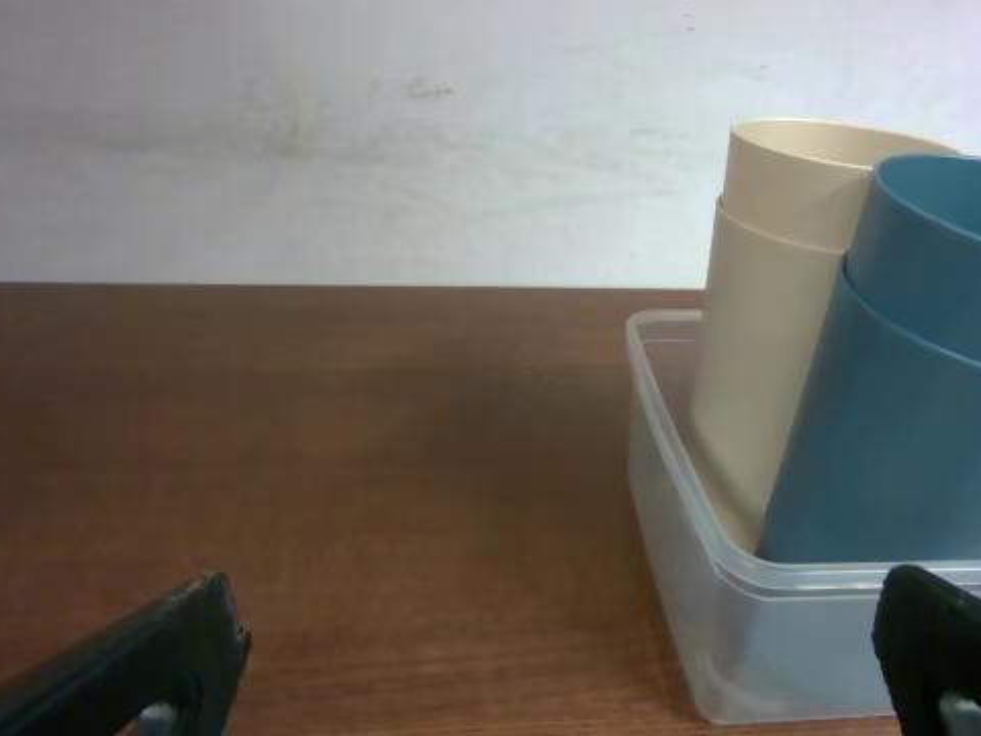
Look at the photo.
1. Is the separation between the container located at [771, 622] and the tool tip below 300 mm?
Yes.
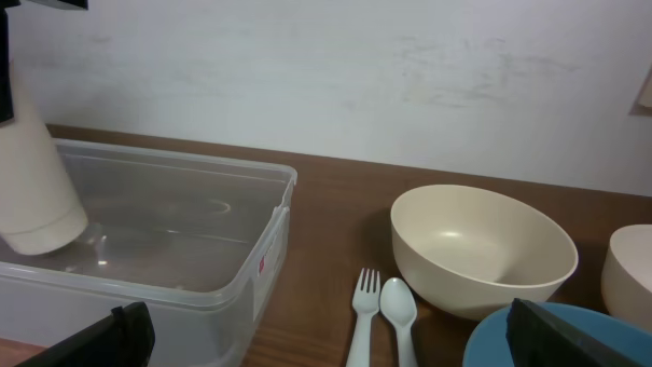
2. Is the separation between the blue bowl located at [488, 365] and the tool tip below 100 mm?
No.
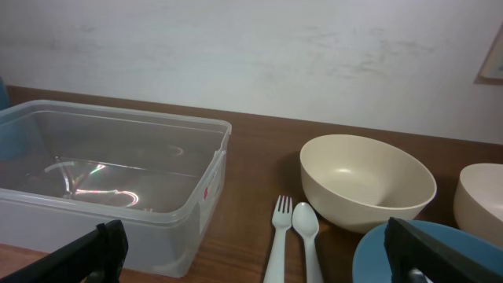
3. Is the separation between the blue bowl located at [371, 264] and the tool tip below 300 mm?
Yes.
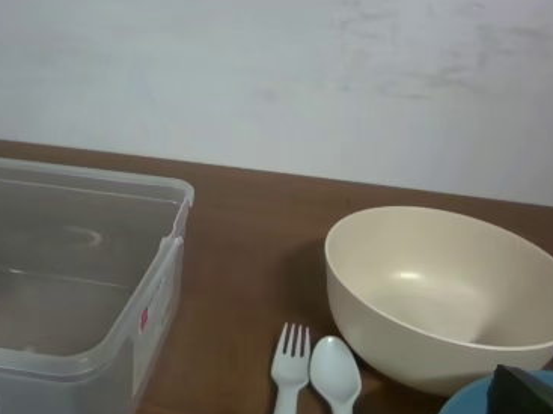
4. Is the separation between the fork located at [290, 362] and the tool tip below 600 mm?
Yes.
